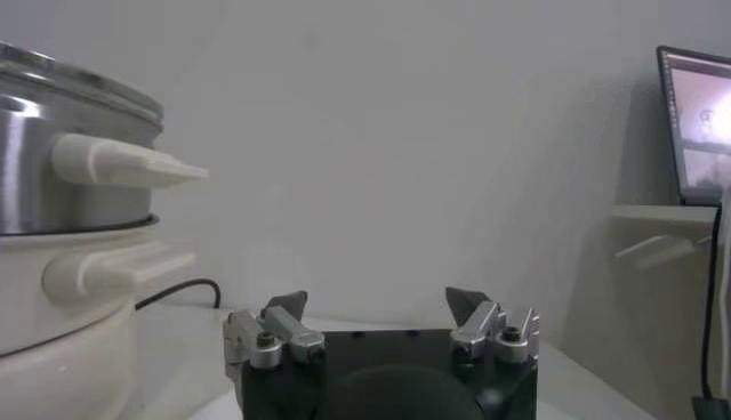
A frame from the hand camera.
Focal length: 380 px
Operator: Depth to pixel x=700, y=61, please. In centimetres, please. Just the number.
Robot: 64.4
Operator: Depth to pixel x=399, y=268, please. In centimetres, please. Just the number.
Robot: 61.0
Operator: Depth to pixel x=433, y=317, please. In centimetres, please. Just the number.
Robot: 62.4
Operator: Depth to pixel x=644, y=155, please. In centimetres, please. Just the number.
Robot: 67.5
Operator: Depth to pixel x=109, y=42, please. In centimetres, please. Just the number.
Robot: 51.6
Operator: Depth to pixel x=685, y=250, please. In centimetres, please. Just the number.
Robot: 54.2
